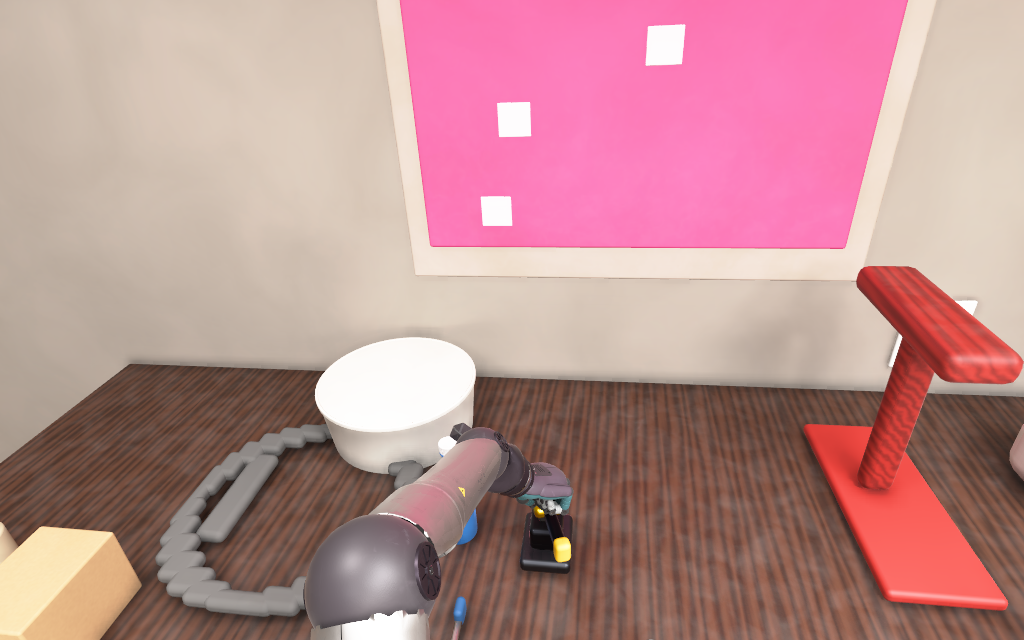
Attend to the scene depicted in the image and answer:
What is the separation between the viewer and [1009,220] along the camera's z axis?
1173 millimetres

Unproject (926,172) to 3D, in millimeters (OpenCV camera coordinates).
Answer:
(842, -300, 1150)

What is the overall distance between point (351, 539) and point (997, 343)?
879 mm

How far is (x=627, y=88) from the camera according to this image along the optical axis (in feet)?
3.739

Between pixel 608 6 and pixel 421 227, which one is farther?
pixel 421 227

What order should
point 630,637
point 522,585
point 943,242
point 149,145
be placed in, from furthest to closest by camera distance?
1. point 149,145
2. point 943,242
3. point 522,585
4. point 630,637

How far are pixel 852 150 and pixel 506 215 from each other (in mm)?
724

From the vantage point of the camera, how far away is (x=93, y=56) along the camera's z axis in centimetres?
125.9

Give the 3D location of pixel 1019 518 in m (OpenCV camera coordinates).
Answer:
(0.941, 0.368, 1.049)

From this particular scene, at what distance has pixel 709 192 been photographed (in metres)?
1.218

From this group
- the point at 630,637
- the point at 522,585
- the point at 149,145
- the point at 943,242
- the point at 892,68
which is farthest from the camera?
the point at 149,145

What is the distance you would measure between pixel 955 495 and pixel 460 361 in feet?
3.438

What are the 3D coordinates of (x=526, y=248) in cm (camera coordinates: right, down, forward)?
(3.4, -16.9, 134.0)

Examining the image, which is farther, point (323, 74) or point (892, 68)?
point (323, 74)

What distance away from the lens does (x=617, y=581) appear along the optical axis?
974 mm

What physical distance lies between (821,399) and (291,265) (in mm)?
1365

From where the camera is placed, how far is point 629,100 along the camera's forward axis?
3.773 feet

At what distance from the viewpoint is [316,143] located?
128.8cm

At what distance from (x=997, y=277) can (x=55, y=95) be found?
216.1 centimetres

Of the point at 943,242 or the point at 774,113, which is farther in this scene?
the point at 943,242

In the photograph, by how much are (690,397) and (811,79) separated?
74.4 cm

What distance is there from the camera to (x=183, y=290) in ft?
5.036

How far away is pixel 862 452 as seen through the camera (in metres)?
1.183
